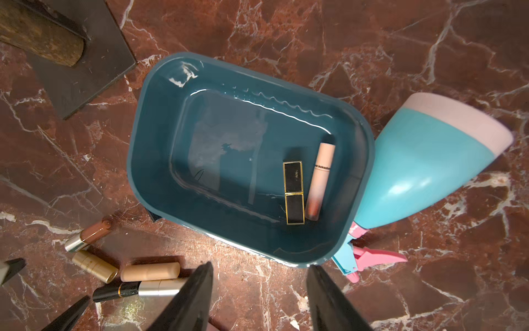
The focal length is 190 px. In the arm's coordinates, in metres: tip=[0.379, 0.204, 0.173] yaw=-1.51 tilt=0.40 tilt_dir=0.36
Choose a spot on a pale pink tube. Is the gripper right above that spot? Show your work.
Pale pink tube: pixel (326, 153)
Spot straight below the gripper: (273, 196)
Error right in the picture: about 0.062 m
Error up in the picture: about 0.055 m
Picture right, in the arm's axes = (cos(yaw), sin(yaw)) = (cos(-1.51), sin(-1.51)) = (0.061, -0.998)
Picture up, in the arm's axes = (-sin(yaw), cos(yaw)) = (0.998, 0.061)
Move = error right * picture right + error up * picture up = 0.062 * (0.061, -0.998) + 0.055 * (0.998, 0.061) = (0.059, -0.059) m
Target = tip + move = (0.379, 0.204) + (0.059, -0.059) = (0.438, 0.145) m
Distance to move = sqrt(0.059^2 + (-0.059)^2) = 0.083 m
Lined up (within 0.02 m)? 0.083 >= 0.02, so no
